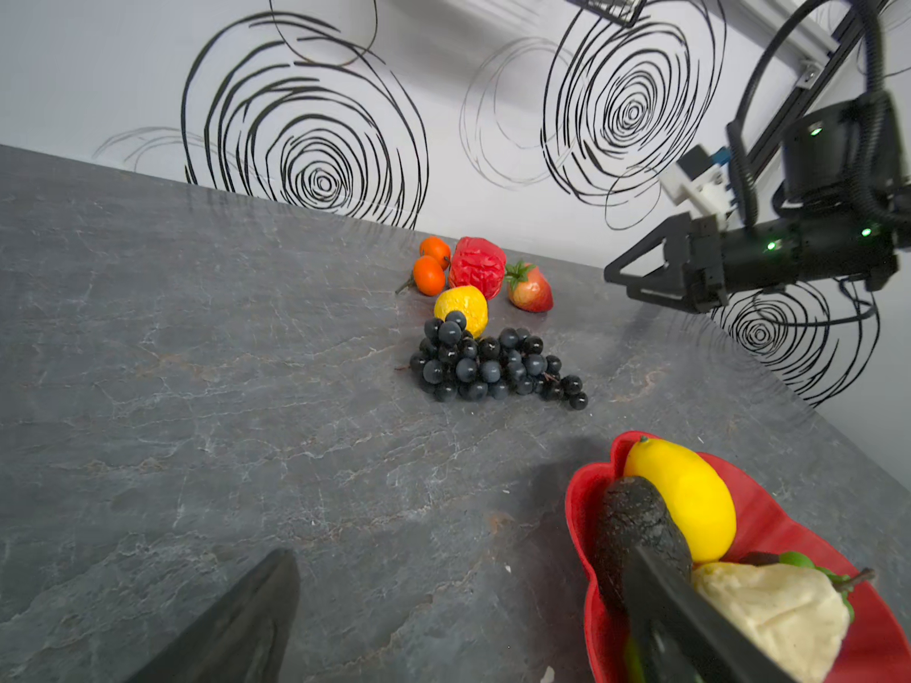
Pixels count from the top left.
<question>In the camera's view, which direction should the gripper travel to get farther from the dark avocado near column 635, row 522, right or left?</question>
<answer>Left</answer>
<question>Going by the picture, should the red fruit bowl near column 874, row 658 be shifted left or right to make it more off-centre?</question>
<answer>Right</answer>
<question>From the camera's view, which side of the gripper is the dark avocado near column 635, row 522 not on, left or right?</question>
<answer>Left</answer>
